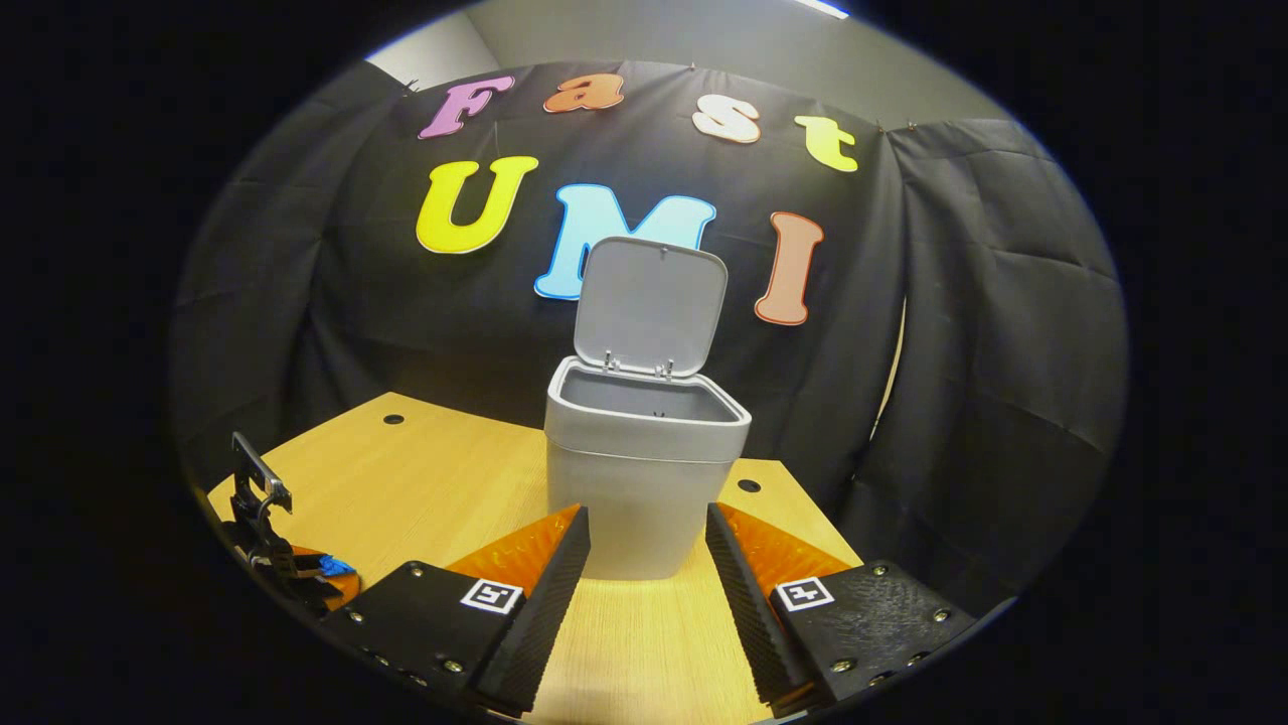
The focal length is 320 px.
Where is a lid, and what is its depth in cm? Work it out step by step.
Position in the image: (650, 303)
Edge pixels: (580, 296), (717, 318)
Span in the image = √((717 - 580)² + (318 - 296)²) = 139 px
True span ≈ 18.4 cm
Depth = focal length · true span / span in the image = 320 · 18.4 / 139 = 42.4 cm
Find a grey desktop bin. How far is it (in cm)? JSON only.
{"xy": [646, 426], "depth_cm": 27.0}
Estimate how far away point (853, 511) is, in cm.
70.0
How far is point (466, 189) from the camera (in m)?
0.54
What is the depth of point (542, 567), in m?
0.09
